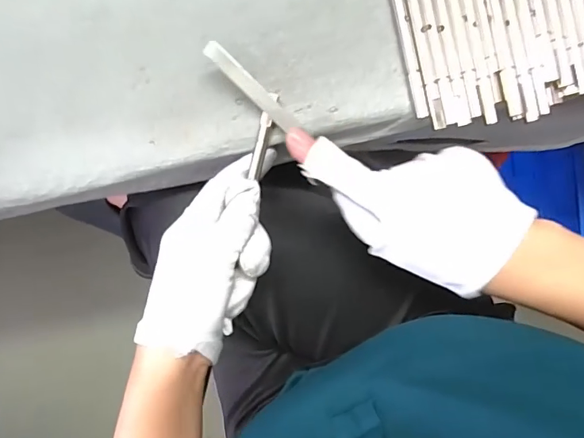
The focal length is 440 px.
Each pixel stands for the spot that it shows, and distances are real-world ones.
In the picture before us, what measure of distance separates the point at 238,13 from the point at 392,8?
0.10m

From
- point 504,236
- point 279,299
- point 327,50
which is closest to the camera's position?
point 504,236

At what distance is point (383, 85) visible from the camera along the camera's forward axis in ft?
0.93

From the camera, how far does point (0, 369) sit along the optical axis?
1.31 meters

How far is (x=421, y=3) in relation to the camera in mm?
280

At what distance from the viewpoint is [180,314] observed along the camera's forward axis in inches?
10.37

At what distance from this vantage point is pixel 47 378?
141.2cm

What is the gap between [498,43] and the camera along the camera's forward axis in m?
0.28

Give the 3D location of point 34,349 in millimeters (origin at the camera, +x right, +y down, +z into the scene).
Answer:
(-841, 427, 1392)

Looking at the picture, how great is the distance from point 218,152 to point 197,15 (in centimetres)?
8.6

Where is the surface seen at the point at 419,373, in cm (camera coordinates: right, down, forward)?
(6.3, 7.7, 21.7)

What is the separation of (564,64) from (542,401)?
0.20 meters

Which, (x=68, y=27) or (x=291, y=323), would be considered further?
(x=291, y=323)

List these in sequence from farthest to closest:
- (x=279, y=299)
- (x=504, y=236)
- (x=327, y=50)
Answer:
(x=279, y=299) > (x=327, y=50) > (x=504, y=236)

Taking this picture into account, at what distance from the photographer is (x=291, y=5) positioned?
284 mm

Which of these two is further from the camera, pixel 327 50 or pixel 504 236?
pixel 327 50

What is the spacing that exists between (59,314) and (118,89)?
1403 millimetres

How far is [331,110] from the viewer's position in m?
0.28

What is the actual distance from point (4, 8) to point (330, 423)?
31.8 centimetres

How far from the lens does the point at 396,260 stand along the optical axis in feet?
0.89

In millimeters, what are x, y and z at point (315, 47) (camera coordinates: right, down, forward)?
(14, -106, 285)

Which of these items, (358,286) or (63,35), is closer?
(63,35)
